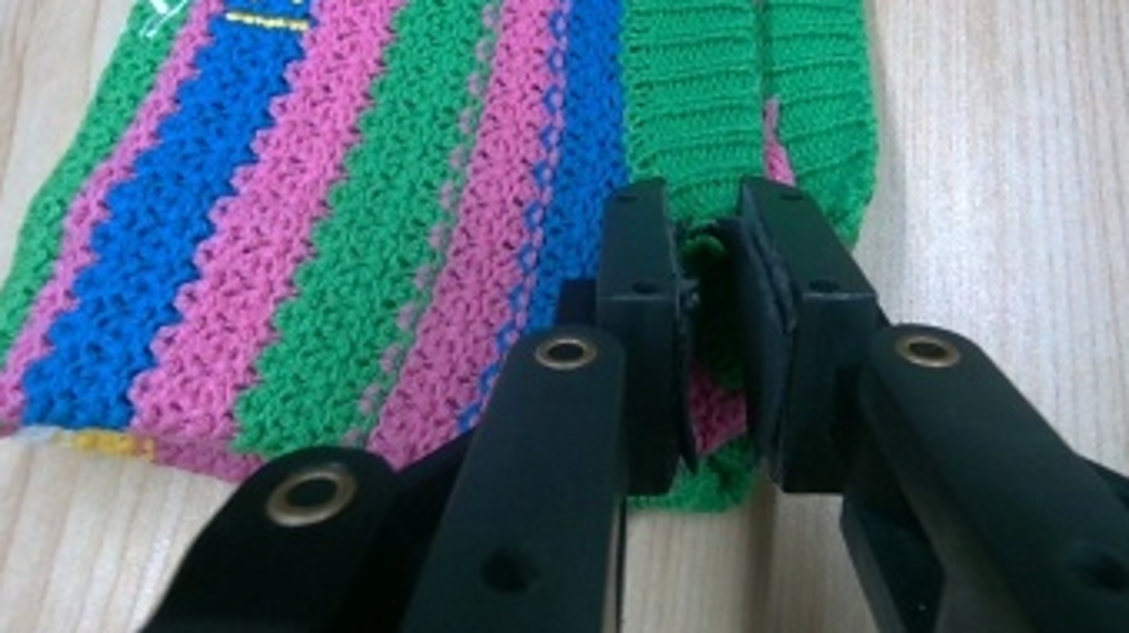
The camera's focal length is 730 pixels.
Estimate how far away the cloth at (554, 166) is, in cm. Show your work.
Real size ≈ 12.2 cm
Opposite edges: (58, 166), (870, 166)
Apparent size = 870 - 58 = 812 px
Distance = focal length × real size / apparent size = 730 × 12.2 / 812 = 11.0 cm
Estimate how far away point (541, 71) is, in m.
0.117
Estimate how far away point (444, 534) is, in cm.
5.3
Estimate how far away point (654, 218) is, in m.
0.094
